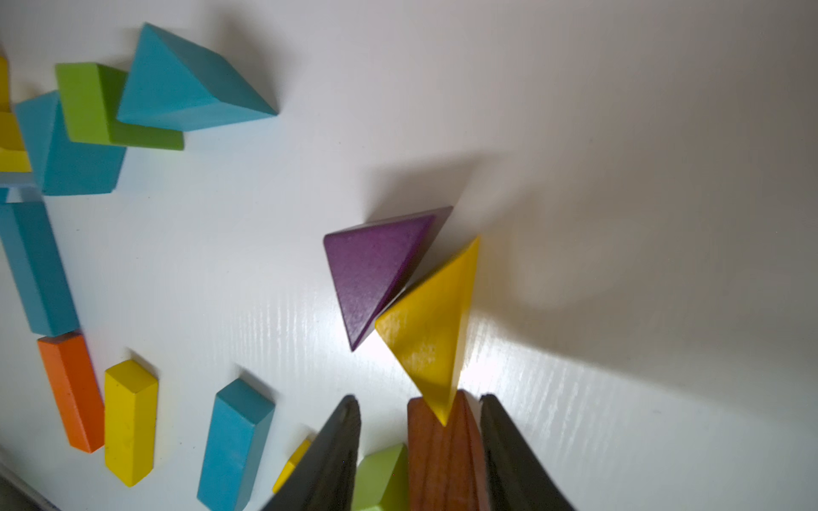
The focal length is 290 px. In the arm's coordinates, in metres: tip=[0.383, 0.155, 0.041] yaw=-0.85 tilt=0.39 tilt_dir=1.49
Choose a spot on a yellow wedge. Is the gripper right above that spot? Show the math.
Yellow wedge: at (431, 328)
Spot straight below the gripper: (420, 402)
Offset right in the image ≈ 0.004 m
Offset up in the image ≈ 0.027 m
Image right, in the arm's axes = (cos(yaw), sin(yaw)) = (cos(-0.85), sin(-0.85)) = (0.660, -0.751)
Image up, in the arm's axes = (-sin(yaw), cos(yaw)) = (0.751, 0.660)
Move = offset right · image right + offset up · image up = 0.004 · (0.660, -0.751) + 0.027 · (0.751, 0.660) = (0.023, 0.015) m
New position = tip + move = (0.383, 0.155) + (0.023, 0.015) = (0.406, 0.170) m
Length of the move = √(0.023² + 0.015²) = 0.027 m
Lined up (within 0.02 m)? 0.027 ≥ 0.02, so no
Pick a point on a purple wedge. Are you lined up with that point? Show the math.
Purple wedge: at (375, 269)
Spot straight below the gripper: (420, 402)
Offset right in the image ≈ -0.016 m
Offset up in the image ≈ 0.044 m
Image right, in the arm's axes = (cos(yaw), sin(yaw)) = (cos(-0.85), sin(-0.85)) = (0.660, -0.751)
Image up, in the arm's axes = (-sin(yaw), cos(yaw)) = (0.751, 0.660)
Move = offset right · image right + offset up · image up = -0.016 · (0.660, -0.751) + 0.044 · (0.751, 0.660) = (0.022, 0.041) m
New position = tip + move = (0.383, 0.155) + (0.022, 0.041) = (0.405, 0.196) m
Length of the move = √(0.022² + 0.041²) = 0.047 m
Lined up (within 0.02 m)? 0.047 ≥ 0.02, so no
